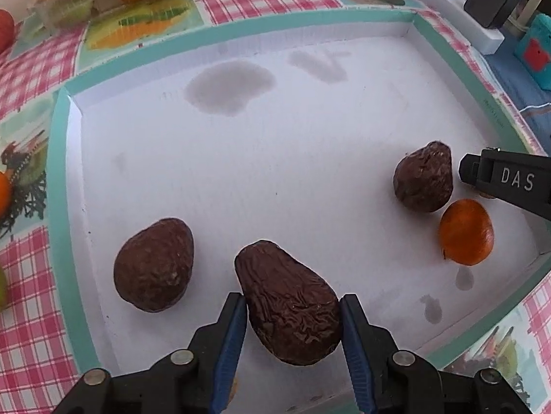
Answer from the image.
The tangerine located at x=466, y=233 is the destination. Which way should the dark brown wrinkled avocado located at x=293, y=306 be pushed: left or right? Format: JSON
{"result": "right"}
Looking at this image, is the dark brown wrinkled avocado narrow enough for a gripper whose fingers open to 0.7 inches? Format: JSON
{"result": false}
Down or up in the picture: which way must the tangerine go to end up at the dark brown wrinkled avocado? Format: JSON
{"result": "down"}
